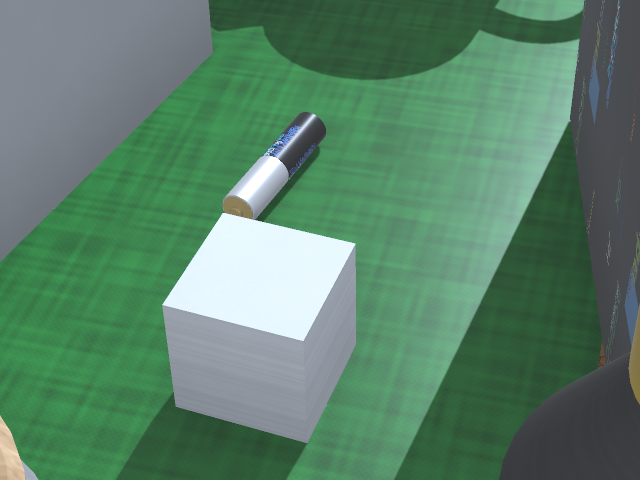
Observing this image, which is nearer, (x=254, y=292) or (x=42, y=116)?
(x=254, y=292)

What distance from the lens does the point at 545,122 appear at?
16.55 inches

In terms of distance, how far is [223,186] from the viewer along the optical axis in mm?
400

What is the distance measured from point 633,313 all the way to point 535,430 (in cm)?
11.2

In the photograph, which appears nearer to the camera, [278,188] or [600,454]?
[600,454]

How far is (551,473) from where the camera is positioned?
0.189 meters

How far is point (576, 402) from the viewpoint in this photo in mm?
194

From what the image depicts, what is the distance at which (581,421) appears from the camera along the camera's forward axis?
7.42 inches

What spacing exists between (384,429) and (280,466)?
27 millimetres

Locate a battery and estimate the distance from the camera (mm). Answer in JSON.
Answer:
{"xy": [275, 167], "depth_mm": 391}

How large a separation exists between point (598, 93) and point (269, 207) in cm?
9.7

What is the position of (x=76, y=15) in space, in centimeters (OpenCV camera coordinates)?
(-6.6, -6.1, 37.6)

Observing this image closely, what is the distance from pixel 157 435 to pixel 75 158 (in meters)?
0.102

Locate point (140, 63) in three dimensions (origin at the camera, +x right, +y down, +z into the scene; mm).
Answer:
(-54, -53, 413)

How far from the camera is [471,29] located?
1.510 ft

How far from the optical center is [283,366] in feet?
1.023

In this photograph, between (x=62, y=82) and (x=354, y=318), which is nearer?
(x=354, y=318)

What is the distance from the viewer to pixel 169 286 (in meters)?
0.369
